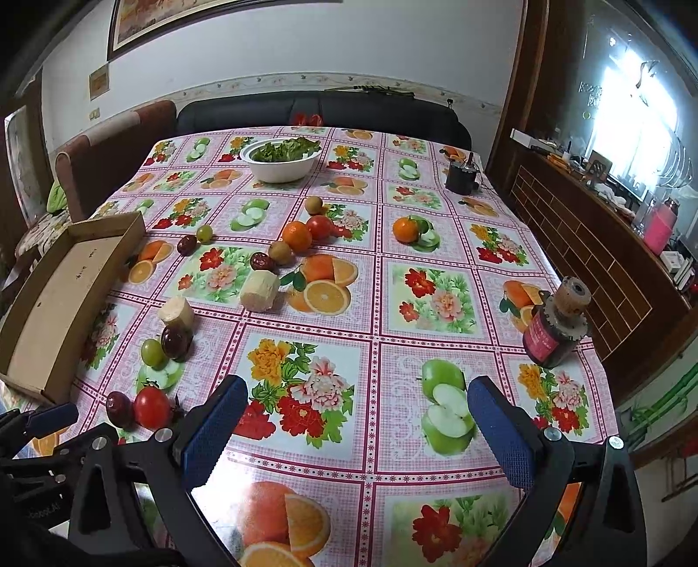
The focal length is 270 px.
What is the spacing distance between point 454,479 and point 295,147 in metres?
0.494

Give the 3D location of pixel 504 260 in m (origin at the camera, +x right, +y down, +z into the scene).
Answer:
(0.209, -0.057, 0.338)

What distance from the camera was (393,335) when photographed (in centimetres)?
24.1

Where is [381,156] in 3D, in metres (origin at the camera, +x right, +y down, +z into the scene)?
(0.054, -0.314, 0.527)

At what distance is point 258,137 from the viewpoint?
0.508m

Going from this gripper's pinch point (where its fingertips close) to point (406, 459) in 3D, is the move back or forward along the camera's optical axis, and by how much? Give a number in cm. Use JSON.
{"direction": "forward", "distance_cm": 3.2}

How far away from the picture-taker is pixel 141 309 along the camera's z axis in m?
0.224

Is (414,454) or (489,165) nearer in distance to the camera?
(414,454)

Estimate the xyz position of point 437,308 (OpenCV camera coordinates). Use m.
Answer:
(0.084, 0.008, 0.270)

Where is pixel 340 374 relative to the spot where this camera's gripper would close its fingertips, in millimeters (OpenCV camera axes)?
(-14, 23, 80)

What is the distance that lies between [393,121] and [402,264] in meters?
1.363

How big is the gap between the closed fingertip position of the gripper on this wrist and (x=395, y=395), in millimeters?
85

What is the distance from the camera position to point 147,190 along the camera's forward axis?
0.398m

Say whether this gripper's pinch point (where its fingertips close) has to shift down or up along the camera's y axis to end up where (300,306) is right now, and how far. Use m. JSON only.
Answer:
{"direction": "up", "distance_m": 0.030}

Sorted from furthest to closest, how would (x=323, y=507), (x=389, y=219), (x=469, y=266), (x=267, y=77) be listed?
(x=267, y=77) → (x=389, y=219) → (x=469, y=266) → (x=323, y=507)

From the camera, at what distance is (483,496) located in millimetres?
137

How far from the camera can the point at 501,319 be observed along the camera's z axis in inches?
10.47

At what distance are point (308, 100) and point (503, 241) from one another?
1.424 metres

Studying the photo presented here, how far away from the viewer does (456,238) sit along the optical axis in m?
0.359

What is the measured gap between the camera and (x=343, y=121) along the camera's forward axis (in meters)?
1.246

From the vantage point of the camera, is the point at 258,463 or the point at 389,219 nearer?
the point at 258,463

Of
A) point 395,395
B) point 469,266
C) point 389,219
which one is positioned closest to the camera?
point 395,395

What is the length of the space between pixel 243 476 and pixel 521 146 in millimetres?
1527

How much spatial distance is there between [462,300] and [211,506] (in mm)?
299

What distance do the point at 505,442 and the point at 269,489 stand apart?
0.481 ft

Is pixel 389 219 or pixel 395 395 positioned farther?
pixel 389 219

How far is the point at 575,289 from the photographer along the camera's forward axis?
0.600ft
